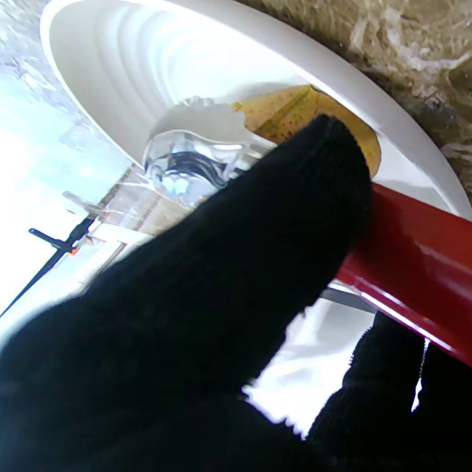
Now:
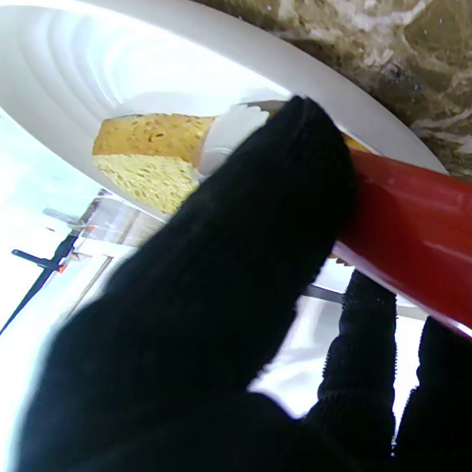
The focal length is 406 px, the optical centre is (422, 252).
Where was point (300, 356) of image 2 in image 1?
[303, 353]
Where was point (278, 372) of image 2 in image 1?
[280, 367]
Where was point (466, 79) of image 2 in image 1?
out of view
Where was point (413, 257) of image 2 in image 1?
moved
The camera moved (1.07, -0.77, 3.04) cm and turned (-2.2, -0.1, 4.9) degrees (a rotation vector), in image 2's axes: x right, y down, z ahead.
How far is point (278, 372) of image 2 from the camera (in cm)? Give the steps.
Match in image 1: (280, 367)
Lens distortion: small
With the camera's turn undone = (280, 367) rotated by (2.2, 0.1, -4.9) degrees = (292, 362)
Shift in x = 292 - 278 = 14 px
Pixels from centre = 292 - 422 = -130 px
Depth = (focal length * move right - pixels from centre * move ahead) / shift = (406 * 1.07 - (-130) * 3.04) / 14 = (434.42 - (-395.2)) / 14 = 829.62 / 14 = 59.3 cm
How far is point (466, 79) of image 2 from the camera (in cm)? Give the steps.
Match in image 1: out of view, so can't triangulate
Depth: about 14.4 cm
